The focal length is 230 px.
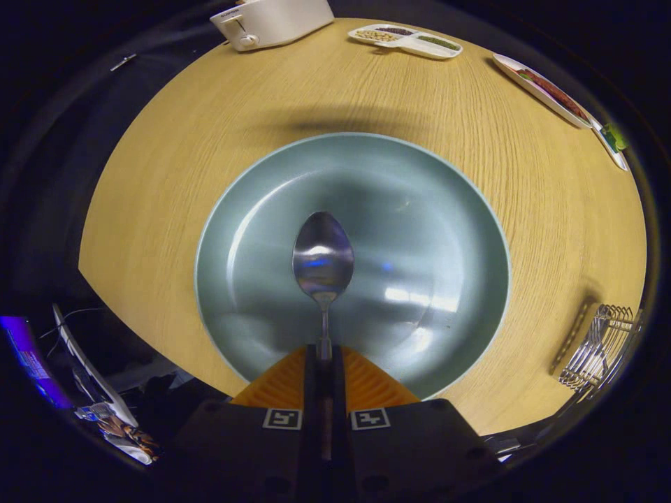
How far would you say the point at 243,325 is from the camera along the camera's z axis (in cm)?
15.1

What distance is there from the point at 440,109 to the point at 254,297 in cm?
24.8

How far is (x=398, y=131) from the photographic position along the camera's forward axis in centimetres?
15.9

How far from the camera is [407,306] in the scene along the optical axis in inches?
5.55

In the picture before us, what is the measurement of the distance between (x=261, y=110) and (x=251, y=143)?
5.1cm

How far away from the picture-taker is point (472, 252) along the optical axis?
13.2 centimetres

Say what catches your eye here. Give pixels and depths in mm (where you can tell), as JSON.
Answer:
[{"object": "long white dish", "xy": [545, 89]}, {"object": "wooden table", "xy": [154, 210], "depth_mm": 184}, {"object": "white toaster", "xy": [269, 21]}, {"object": "fork", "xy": [584, 359]}, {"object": "grey-green plate", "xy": [448, 210], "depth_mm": 137}, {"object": "metal spoon", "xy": [323, 256], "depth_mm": 138}]

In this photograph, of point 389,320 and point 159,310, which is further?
point 159,310

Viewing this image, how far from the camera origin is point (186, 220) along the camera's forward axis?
17.6cm

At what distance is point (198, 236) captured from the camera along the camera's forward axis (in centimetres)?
17.2

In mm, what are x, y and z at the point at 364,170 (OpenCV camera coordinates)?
(20, -64, 148)

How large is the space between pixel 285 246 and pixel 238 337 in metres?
0.09

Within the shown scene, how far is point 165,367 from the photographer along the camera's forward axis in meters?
0.72

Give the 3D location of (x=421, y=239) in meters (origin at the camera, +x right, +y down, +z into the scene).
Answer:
(0.056, -0.010, 0.144)

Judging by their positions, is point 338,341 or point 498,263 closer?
point 498,263

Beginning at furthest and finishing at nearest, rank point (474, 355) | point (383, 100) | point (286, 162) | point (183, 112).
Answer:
point (183, 112)
point (383, 100)
point (286, 162)
point (474, 355)

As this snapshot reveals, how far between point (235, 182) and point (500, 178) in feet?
0.67

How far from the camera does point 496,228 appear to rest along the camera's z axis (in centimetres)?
11.5
